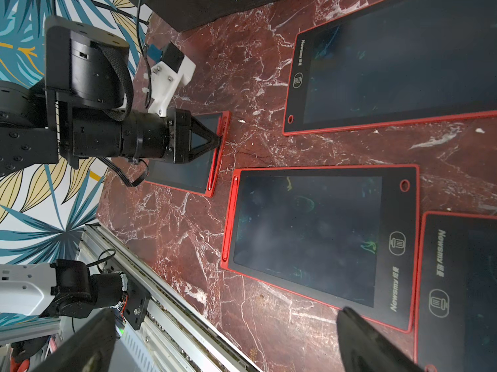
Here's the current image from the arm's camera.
The z-distance from the camera to the writing tablet at x=416, y=59 is 22.7 centimeters.
Tip to tip, the small tablet at x=321, y=235 measures about 22.1 centimeters.
